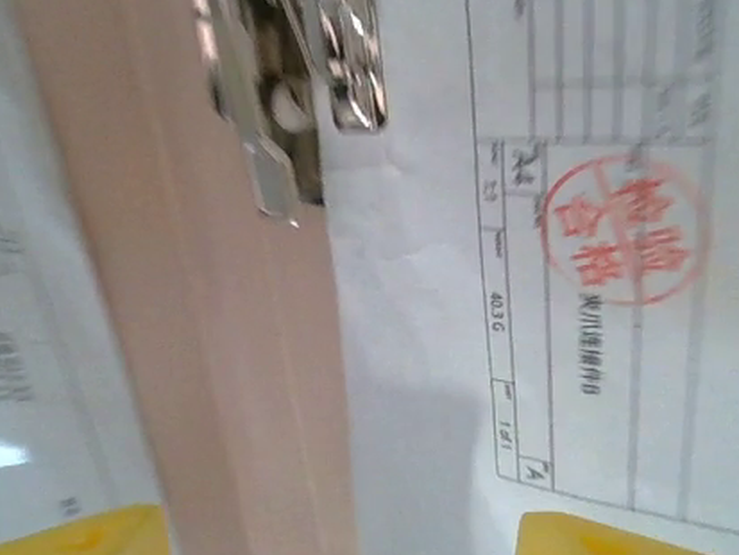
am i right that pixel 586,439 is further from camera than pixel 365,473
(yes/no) no
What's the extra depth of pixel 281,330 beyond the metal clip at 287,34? 1.3 inches
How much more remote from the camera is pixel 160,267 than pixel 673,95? 2.4 inches
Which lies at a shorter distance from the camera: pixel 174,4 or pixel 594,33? pixel 594,33
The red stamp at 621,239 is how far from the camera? 4.4 inches
